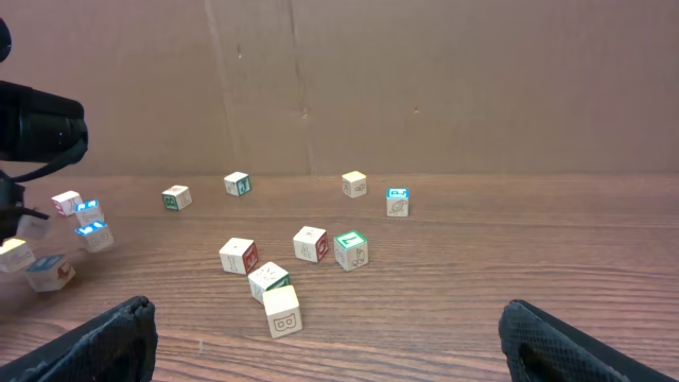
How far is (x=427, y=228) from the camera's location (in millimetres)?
457

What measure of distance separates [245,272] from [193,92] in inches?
15.19

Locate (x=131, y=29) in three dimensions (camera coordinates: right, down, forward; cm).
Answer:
(-35.9, -28.0, 59.6)

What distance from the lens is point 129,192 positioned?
0.643 m

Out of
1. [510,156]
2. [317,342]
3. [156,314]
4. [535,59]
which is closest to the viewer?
[317,342]

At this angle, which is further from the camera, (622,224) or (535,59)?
(535,59)

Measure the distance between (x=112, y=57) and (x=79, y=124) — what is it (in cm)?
36.0

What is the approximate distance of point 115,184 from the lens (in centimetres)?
68.9

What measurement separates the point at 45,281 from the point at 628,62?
816 millimetres

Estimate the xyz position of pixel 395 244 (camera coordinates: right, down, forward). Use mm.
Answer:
(73, 69, 431)

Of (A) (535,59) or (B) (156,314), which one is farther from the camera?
(A) (535,59)

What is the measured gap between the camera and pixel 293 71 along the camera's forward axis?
57.5 centimetres

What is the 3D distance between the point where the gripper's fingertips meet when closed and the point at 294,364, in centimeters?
22.7

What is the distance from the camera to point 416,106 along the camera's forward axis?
567 mm

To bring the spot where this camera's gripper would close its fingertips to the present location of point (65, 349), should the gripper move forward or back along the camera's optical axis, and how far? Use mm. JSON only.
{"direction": "back", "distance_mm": 31}

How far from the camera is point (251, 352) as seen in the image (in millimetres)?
302

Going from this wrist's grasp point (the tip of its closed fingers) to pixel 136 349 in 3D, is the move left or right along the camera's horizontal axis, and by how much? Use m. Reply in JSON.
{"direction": "left", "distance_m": 0.050}

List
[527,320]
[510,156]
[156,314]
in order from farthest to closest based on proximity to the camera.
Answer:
[510,156]
[156,314]
[527,320]

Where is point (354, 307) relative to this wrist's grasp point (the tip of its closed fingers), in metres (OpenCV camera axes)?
(0.018, 0.082, 0.247)

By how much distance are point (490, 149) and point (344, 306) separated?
39.0 centimetres

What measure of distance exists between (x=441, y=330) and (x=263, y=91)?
47.1 centimetres

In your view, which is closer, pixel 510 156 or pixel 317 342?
pixel 317 342

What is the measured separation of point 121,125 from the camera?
688 mm

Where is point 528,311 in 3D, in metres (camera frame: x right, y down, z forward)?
(0.047, 0.030, 0.084)

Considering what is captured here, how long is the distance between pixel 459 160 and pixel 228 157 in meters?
0.430

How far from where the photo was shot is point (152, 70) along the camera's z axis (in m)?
0.621

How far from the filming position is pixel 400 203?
18.90 inches
